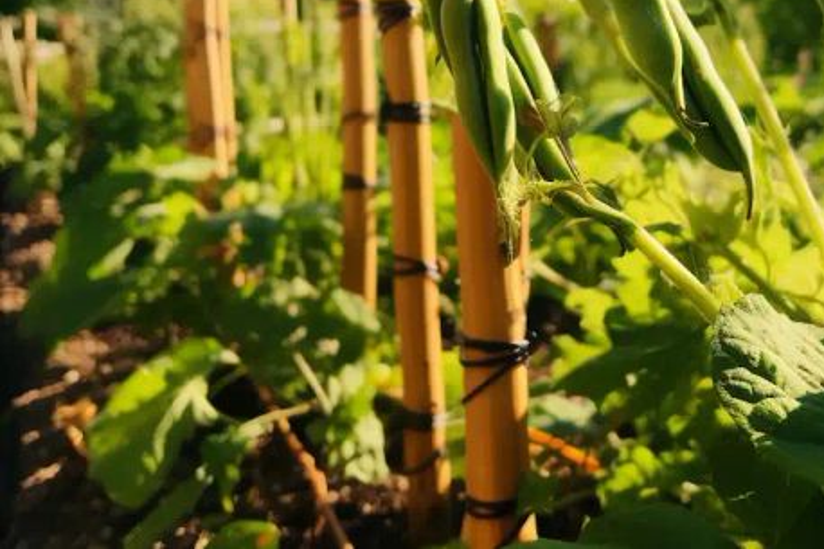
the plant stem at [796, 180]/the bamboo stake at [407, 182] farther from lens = The bamboo stake.
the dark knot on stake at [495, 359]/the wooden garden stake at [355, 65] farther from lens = The wooden garden stake.
